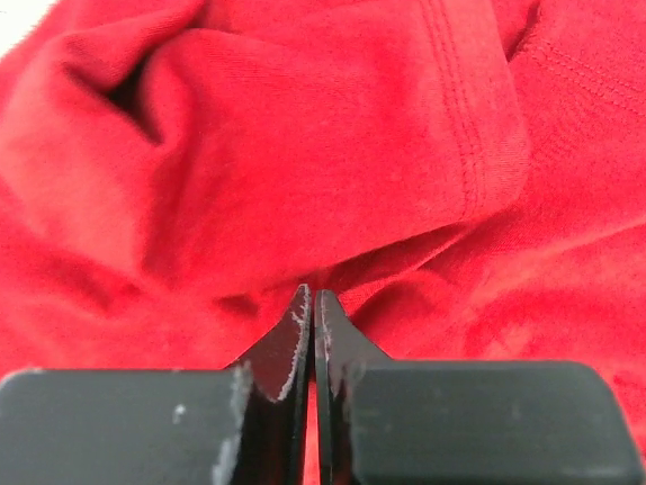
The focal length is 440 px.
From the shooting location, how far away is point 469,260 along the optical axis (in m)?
0.17

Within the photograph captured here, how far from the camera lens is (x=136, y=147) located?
14.4cm

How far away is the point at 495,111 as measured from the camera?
15.8 cm

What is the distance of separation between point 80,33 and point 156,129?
0.131 ft

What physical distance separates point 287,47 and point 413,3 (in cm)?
4.8

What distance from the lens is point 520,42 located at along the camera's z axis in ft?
0.57

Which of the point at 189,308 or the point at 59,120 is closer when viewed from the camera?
the point at 59,120

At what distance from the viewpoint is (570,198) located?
17.1cm

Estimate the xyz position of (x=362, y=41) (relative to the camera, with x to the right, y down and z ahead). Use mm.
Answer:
(15, -73, 160)

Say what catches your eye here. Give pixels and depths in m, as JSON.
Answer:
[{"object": "red t-shirt", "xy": [303, 143], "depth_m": 0.157}]

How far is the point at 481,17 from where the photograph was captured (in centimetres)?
15.8

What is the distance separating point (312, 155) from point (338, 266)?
42 mm

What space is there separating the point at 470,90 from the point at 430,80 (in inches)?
0.59

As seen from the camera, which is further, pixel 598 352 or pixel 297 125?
pixel 598 352

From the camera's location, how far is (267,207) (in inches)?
6.15

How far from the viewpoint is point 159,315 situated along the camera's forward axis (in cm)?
16.8

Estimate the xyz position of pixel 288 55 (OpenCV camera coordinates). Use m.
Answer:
(-0.012, -0.067, 0.160)
